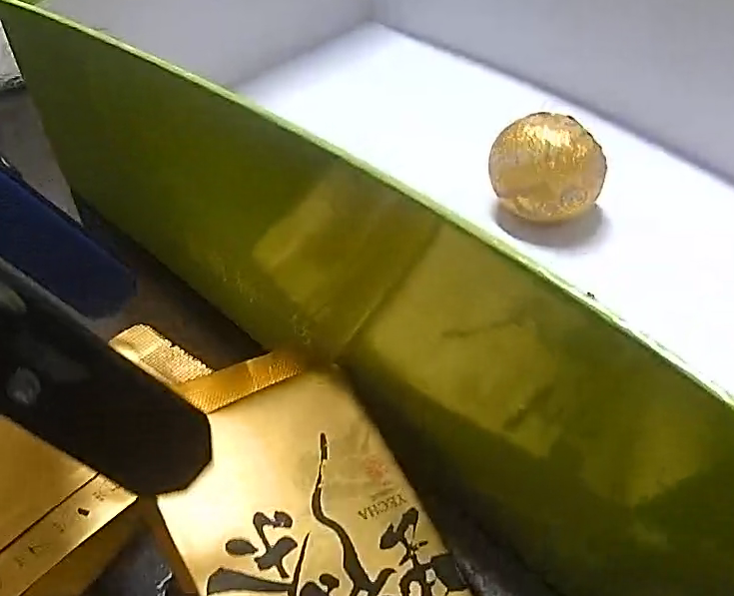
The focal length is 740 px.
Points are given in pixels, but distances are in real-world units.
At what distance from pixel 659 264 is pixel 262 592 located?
0.558ft

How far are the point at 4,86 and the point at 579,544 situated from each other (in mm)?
376

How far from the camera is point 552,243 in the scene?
0.249m

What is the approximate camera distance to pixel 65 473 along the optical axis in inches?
6.97

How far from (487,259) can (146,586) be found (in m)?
0.122

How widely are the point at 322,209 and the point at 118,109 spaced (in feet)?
0.291

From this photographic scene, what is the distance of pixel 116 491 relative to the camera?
0.575 feet

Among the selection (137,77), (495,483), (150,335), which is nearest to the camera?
(495,483)

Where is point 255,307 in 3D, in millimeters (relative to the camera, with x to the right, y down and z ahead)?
(-32, 3, 211)

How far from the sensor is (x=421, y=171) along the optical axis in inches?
11.03

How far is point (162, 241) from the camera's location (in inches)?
9.42

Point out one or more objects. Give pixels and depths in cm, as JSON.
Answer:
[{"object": "box", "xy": [463, 357], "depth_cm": 14.1}]

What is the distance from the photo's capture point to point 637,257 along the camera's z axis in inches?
9.50

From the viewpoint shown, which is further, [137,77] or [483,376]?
[137,77]

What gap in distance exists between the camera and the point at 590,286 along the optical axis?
0.234 meters

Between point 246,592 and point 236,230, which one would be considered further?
point 236,230

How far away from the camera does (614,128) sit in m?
0.294

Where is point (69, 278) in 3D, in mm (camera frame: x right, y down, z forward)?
(-75, -7, 178)
